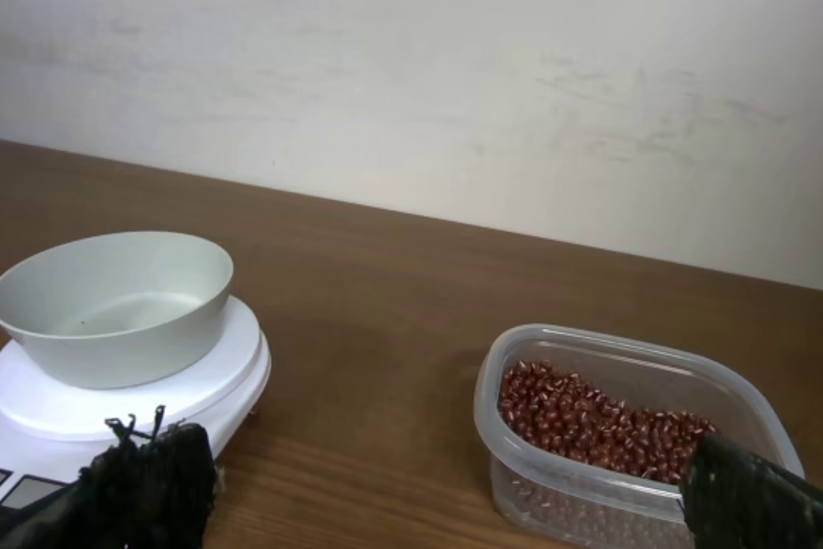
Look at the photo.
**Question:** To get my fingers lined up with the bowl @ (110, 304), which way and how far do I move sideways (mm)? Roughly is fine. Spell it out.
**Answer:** two hundred thirty-four millimetres to the left

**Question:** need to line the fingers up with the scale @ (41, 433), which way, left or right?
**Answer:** left

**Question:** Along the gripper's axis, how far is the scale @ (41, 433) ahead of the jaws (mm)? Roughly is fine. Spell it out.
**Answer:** one hundred twenty-one millimetres

